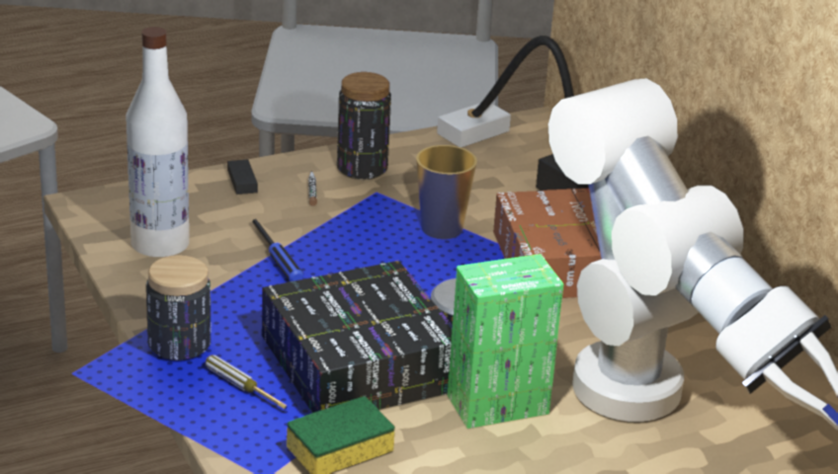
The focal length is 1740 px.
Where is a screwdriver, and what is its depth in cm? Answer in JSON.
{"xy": [238, 378], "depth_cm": 201.0}
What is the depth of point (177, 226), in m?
2.24
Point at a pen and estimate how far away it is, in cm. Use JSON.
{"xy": [312, 190], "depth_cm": 240.3}
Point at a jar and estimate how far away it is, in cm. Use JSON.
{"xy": [178, 307], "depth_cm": 201.3}
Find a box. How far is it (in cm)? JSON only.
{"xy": [504, 340], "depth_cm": 192.5}
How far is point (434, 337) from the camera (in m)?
2.00
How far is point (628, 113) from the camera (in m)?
1.90
